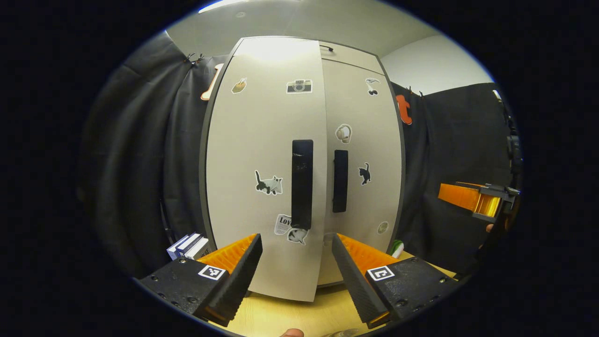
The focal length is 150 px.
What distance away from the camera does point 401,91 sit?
0.651 metres

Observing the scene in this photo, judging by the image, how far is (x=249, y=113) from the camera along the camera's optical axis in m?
0.246

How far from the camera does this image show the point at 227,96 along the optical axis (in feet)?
0.844

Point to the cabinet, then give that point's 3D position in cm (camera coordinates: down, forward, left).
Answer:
(262, 140), at (-5.8, 23.9, 6.1)

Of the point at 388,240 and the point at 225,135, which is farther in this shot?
the point at 388,240

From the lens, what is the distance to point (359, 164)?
0.300 meters

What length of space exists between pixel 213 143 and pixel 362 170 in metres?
0.314

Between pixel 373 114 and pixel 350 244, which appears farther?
pixel 373 114

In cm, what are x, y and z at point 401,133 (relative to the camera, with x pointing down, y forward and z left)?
(-11.2, 31.5, -26.9)

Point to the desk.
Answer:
(299, 313)

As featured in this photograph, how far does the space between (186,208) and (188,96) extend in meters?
0.681

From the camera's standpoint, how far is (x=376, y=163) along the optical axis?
30.6cm

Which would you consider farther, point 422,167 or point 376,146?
point 422,167

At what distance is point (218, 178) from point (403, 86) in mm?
1185

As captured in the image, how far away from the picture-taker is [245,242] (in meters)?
0.126

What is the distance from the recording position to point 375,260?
0.280 ft

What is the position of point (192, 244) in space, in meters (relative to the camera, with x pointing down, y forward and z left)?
(0.284, 0.353, 0.362)

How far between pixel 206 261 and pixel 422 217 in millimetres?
1061

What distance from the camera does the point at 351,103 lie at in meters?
0.301
